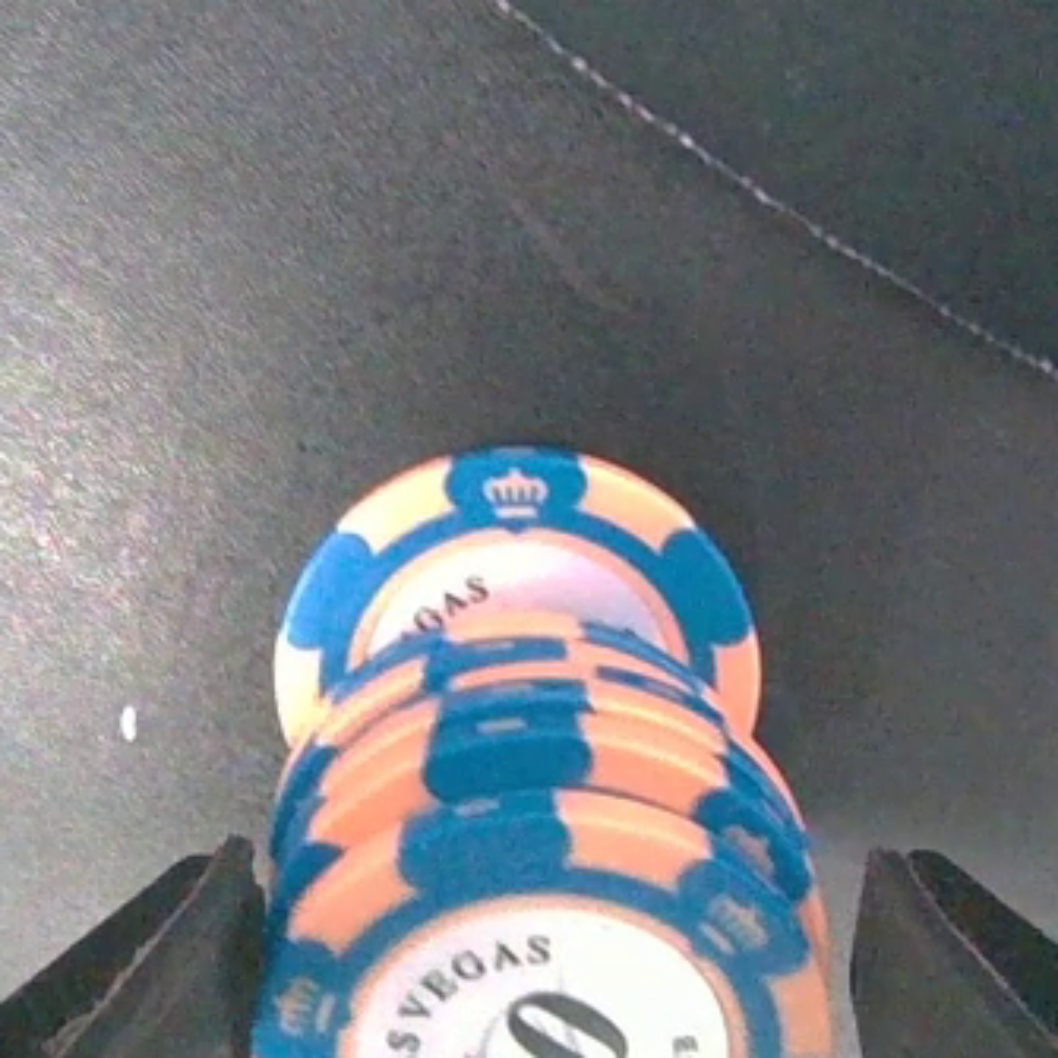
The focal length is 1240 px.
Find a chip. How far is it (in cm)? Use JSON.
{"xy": [544, 1012], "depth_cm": 8.0}
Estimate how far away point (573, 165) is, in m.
0.09
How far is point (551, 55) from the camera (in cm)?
9.0
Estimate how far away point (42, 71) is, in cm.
9.0
